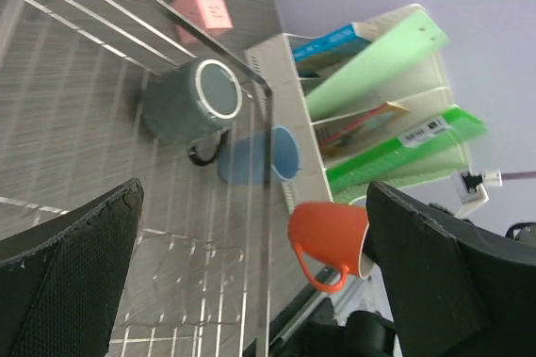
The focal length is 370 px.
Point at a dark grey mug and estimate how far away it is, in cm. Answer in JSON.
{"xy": [193, 101], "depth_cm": 38.4}
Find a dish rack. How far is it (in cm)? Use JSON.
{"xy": [55, 132], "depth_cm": 37.1}
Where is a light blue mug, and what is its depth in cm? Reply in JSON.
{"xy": [245, 171], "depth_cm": 51.4}
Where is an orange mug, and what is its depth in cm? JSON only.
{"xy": [327, 231], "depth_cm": 43.6}
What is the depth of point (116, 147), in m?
0.42
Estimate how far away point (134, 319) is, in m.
0.39
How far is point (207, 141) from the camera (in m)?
0.54
